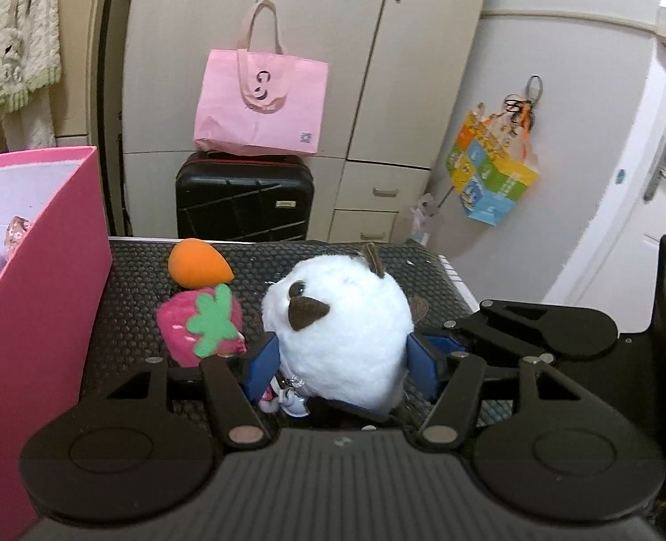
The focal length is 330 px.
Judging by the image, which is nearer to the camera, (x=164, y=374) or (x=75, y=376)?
(x=164, y=374)

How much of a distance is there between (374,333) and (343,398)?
3.4 cm

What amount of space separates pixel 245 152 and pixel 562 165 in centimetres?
76.8

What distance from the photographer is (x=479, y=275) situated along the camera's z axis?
36.03 inches

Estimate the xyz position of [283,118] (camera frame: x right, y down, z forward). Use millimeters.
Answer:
(-123, -371, 746)

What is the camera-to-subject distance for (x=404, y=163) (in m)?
1.089

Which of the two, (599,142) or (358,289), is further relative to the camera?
(599,142)

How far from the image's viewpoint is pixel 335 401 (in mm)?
145

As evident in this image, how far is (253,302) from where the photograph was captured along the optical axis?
0.261m

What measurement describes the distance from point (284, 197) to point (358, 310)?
0.687 metres

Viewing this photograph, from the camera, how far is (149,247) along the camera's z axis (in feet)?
0.927

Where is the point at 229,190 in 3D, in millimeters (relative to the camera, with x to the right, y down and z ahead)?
(-245, -188, 741)

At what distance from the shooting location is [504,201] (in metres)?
0.736

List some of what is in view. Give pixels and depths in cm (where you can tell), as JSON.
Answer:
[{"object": "orange plush", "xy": [199, 263], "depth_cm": 23.5}, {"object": "pink bag", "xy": [261, 104], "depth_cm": 72.1}, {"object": "pink strawberry plush", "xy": [199, 330], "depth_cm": 18.2}, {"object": "black honeycomb mat", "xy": [133, 281], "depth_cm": 24.5}, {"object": "open pink box", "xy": [40, 272]}, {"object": "black suitcase", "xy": [244, 201], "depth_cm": 76.4}]

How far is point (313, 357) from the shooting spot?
0.143 meters

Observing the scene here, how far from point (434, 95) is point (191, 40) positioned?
0.762 m

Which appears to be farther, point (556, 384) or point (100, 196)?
point (100, 196)

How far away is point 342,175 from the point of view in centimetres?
105.4
